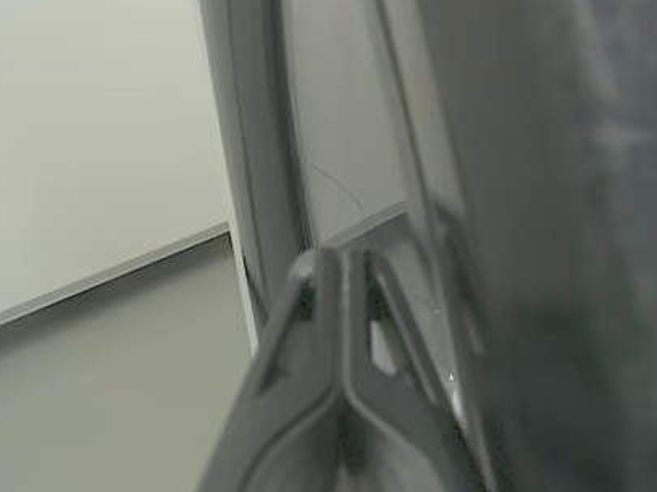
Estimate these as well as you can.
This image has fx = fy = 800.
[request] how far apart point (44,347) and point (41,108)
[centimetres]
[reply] Roughly 32.8 centimetres in a straight line.
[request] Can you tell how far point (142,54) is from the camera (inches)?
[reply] Depth: 39.4 inches.
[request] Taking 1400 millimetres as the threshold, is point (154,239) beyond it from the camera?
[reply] no
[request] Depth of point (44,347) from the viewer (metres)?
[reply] Close to 1.061 metres.
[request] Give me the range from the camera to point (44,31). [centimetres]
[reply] 93.0 centimetres or so.
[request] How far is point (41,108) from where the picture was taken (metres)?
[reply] Approximately 0.949 metres.
